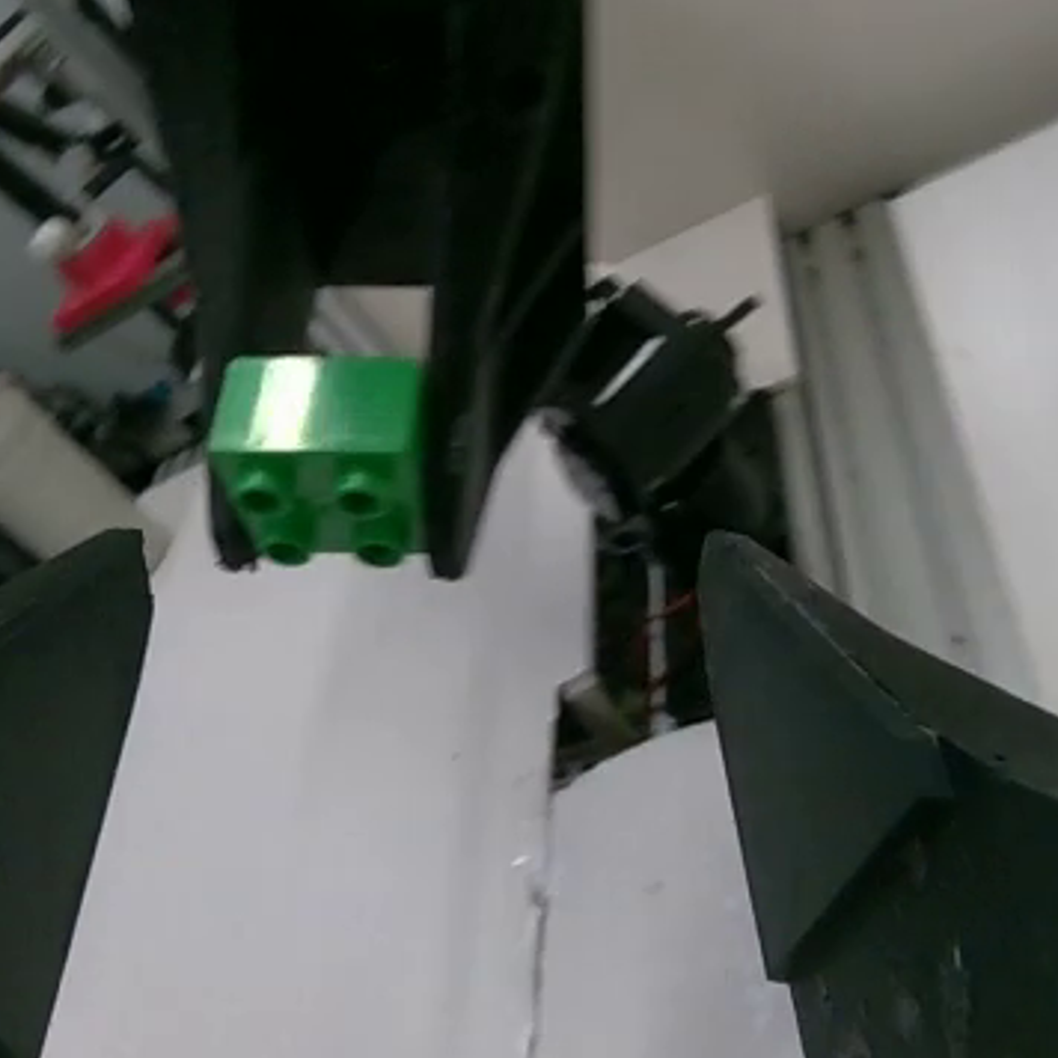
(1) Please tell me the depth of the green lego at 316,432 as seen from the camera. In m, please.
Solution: 0.184 m
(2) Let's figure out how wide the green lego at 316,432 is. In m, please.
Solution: 0.033 m
